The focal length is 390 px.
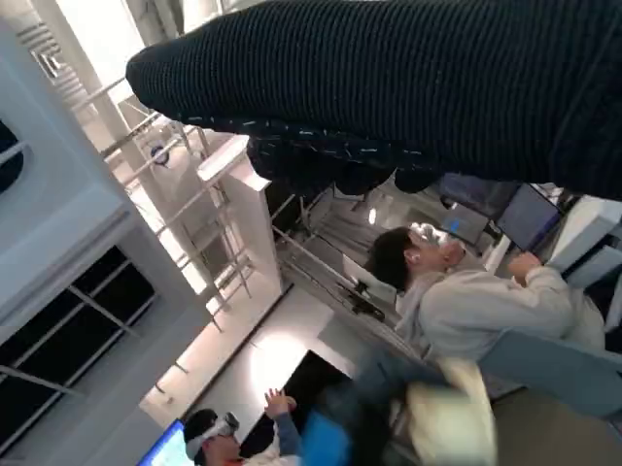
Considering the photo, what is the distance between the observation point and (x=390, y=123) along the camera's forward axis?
69 millimetres

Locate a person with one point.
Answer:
[466, 290]

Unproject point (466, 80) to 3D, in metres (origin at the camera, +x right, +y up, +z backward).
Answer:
(0.025, 0.024, -0.061)

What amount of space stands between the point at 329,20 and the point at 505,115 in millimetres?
33

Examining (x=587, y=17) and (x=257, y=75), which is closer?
(x=587, y=17)

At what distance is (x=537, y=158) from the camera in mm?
61

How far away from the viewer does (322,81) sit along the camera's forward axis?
0.227 ft

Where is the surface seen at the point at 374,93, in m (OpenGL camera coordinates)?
(0.011, 0.024, -0.067)

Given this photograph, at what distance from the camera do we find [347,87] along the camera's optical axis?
0.224 feet

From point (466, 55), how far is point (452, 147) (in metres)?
0.014

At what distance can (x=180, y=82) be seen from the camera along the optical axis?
8.3 cm

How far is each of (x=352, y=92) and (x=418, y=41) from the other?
0.043ft

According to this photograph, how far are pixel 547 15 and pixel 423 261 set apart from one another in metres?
1.229

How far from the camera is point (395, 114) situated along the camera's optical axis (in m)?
0.067

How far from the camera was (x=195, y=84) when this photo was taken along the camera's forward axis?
3.20 inches

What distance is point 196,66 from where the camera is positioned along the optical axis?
80 millimetres

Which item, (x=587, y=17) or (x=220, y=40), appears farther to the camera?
(x=220, y=40)
